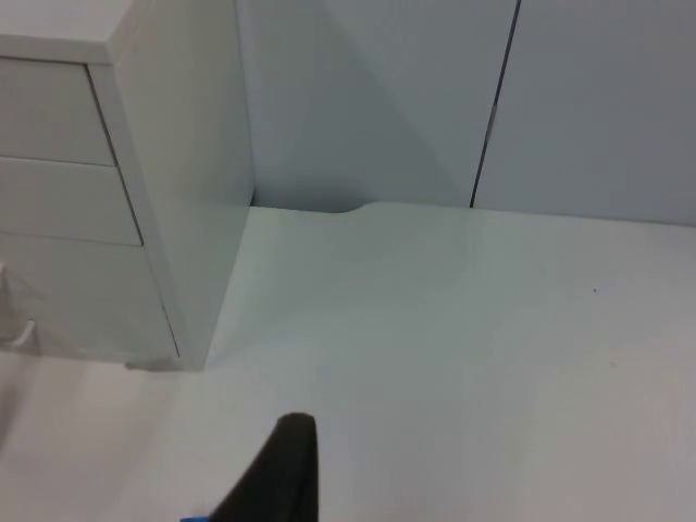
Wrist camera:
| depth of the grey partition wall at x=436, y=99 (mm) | 662 |
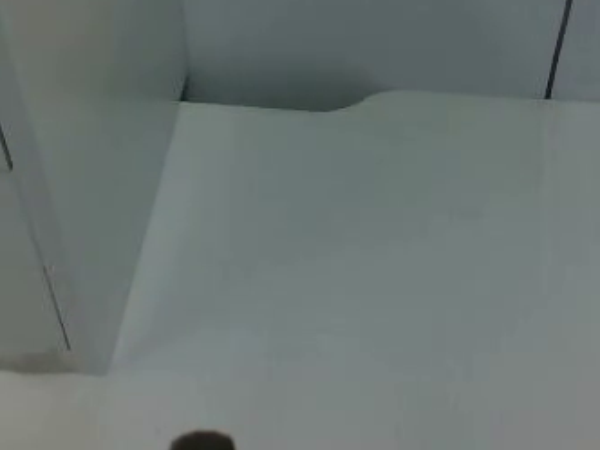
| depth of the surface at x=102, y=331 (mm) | 611 |
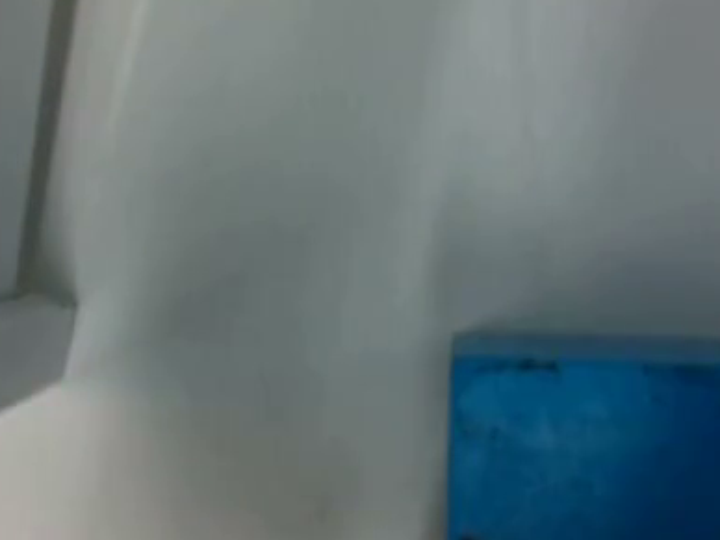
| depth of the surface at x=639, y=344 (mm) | 126 |
